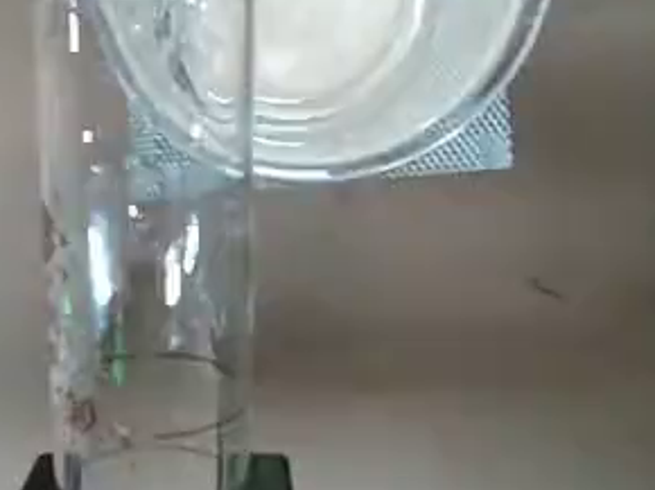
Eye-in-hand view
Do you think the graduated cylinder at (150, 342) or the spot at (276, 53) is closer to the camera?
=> I'd say the graduated cylinder at (150, 342).
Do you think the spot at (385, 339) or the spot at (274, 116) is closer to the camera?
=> I'd say the spot at (274, 116).
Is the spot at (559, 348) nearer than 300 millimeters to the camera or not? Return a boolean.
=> false
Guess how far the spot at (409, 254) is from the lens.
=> Close to 432 millimeters.
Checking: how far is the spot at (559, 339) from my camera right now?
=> Depth: 446 millimeters.
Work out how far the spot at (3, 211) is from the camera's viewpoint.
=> Looks like 410 millimeters.
